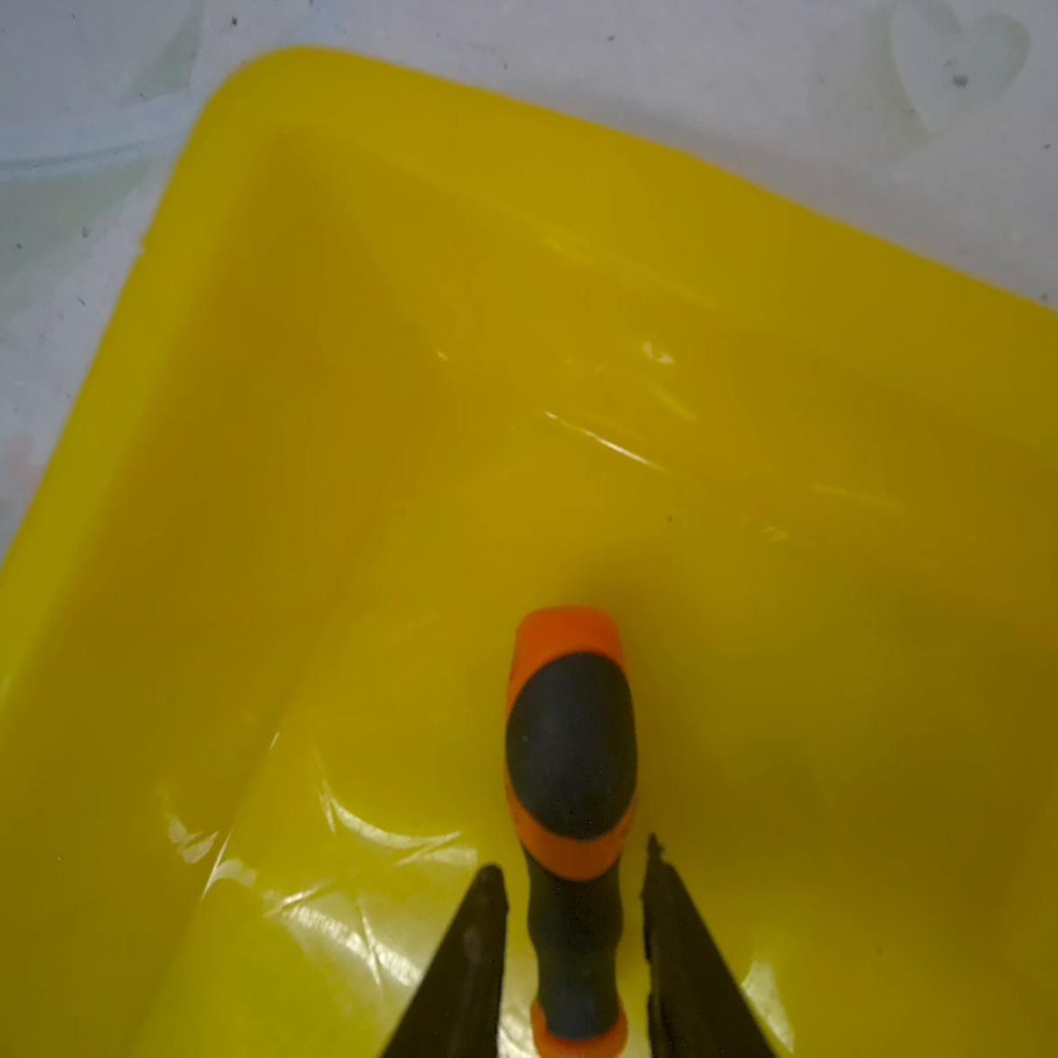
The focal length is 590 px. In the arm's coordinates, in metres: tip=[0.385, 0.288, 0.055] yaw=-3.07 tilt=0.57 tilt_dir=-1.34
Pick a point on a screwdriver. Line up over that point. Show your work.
Screwdriver: pixel (569, 741)
Going straight down, the gripper lands at: (570, 883)
Offset right in the picture ≈ 0.001 m
Offset up in the picture ≈ 0.022 m
Picture right, in the arm's axes = (cos(yaw), sin(yaw)) = (cos(-3.07), sin(-3.07)) = (-0.997, -0.072)
Picture up, in the arm's axes = (-sin(yaw), cos(yaw)) = (0.072, -0.997)
Move = offset right × picture right + offset up × picture up = 0.001 × (-0.997, -0.072) + 0.022 × (0.072, -0.997) = (0.001, -0.022) m
Goal = tip + move = (0.385, 0.288) + (0.001, -0.022) = (0.386, 0.266) m
Distance to move = √(0.001² + (-0.022)²) = 0.022 m
Lined up before the move (within 0.02 m)? 0.022 ≥ 0.02, so no
